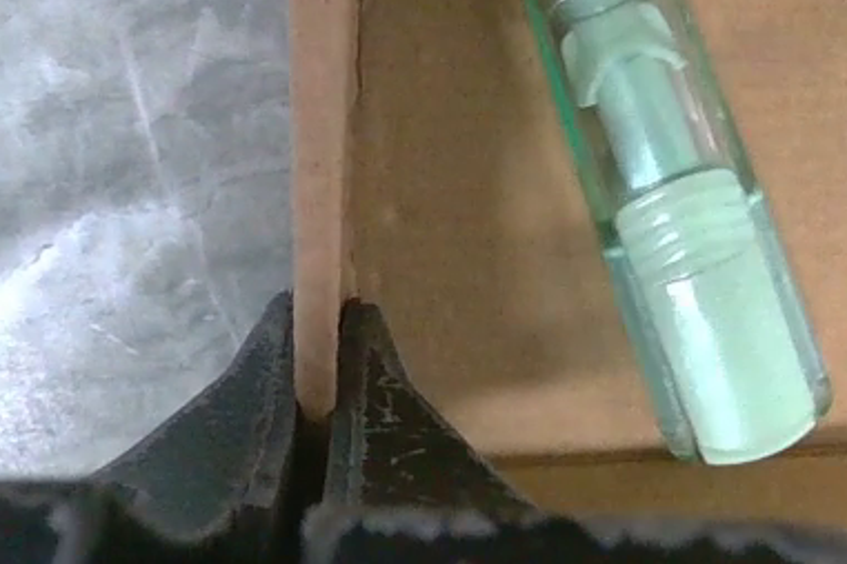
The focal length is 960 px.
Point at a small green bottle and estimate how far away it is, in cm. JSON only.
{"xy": [714, 316], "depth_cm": 14.0}
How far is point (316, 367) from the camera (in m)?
0.106
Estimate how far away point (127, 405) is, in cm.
15.5
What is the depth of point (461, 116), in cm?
14.7
